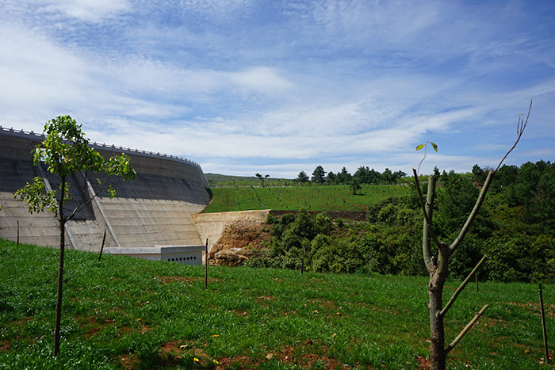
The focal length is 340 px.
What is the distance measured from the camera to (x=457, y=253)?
2105cm

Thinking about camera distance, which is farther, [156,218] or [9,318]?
[156,218]

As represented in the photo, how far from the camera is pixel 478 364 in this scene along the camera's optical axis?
19.5 ft

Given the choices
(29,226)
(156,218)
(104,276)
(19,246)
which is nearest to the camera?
(104,276)

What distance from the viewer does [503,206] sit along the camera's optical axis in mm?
30547

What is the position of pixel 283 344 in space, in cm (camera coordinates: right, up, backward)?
(11, -287, -613)

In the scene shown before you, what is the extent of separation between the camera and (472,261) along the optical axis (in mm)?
20922

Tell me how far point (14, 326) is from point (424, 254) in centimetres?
732

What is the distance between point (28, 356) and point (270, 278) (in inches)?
335

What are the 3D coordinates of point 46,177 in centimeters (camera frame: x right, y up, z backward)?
(-2116, 73, -3123)

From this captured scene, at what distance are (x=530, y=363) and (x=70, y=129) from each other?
29.4ft

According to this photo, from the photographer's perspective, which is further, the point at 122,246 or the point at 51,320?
the point at 122,246

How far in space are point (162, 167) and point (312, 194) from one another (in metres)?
24.5

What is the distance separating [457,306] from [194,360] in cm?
797

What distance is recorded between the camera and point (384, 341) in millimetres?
6582

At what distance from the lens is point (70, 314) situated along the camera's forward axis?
6992 mm

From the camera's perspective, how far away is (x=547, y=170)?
1917 inches

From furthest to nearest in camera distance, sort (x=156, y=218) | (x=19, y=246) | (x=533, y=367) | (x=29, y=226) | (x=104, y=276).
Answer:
(x=156, y=218)
(x=29, y=226)
(x=19, y=246)
(x=104, y=276)
(x=533, y=367)

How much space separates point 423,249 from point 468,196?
26.3 metres

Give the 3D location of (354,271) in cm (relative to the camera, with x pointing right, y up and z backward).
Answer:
(509, -575, -2269)

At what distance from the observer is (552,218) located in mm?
27047

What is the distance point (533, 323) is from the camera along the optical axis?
9016mm
